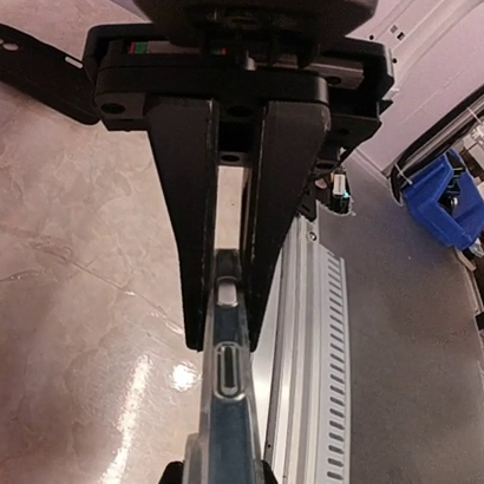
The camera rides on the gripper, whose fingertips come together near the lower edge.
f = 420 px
(1) Operator question: how far should I jog the arm left/right and up/down to center on the phone case at column 2, row 52?
Solution: 7.3 inches to the left and 5.0 inches up
(2) What is the projected distance from the fingertips to the phone case at column 2, row 52 along the approach direction?
Solution: 11.8 inches
